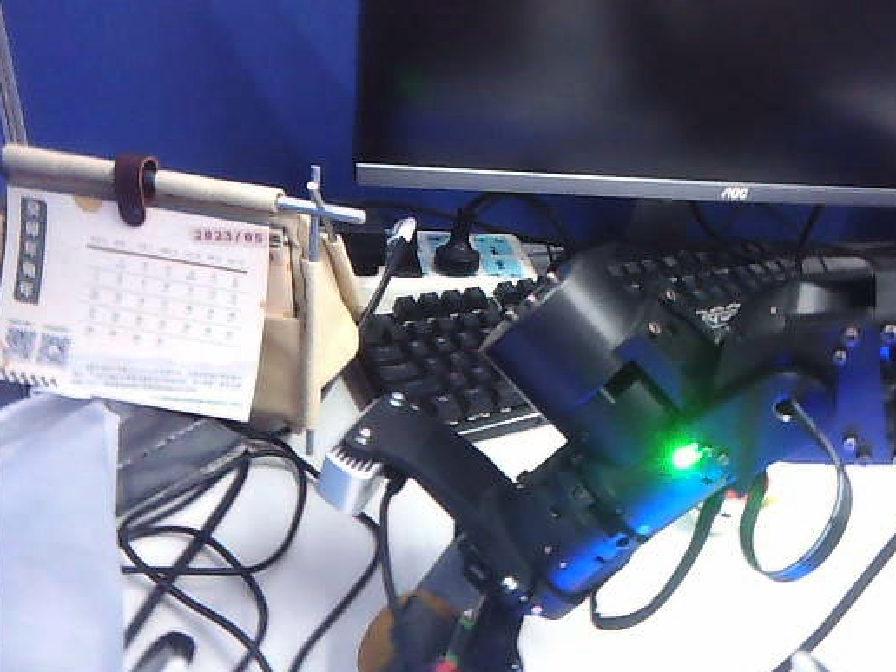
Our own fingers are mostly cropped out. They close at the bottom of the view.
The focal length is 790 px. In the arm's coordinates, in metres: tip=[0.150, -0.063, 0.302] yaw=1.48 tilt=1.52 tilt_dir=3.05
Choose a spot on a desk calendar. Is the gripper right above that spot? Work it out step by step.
Desk calendar: at (141, 303)
Going straight down, the gripper lands: below the picture
Gap right in the picture ≈ -0.212 m
Gap up in the picture ≈ 0.332 m
Picture right, in the arm's axes = (cos(yaw), sin(yaw)) = (cos(1.48), sin(1.48)) = (0.091, 0.996)
Picture up, in the arm's axes = (-sin(yaw), cos(yaw)) = (-0.996, 0.091)
Move = gap right * picture right + gap up * picture up = -0.212 * (0.091, 0.996) + 0.332 * (-0.996, 0.091) = (-0.350, -0.181) m
New position = tip + move = (0.150, -0.063) + (-0.350, -0.181) = (-0.200, -0.244) m
Distance to move = sqrt((-0.350)^2 + (-0.181)^2) = 0.394 m
Lined up (within 0.02 m)? 0.394 >= 0.02, so no
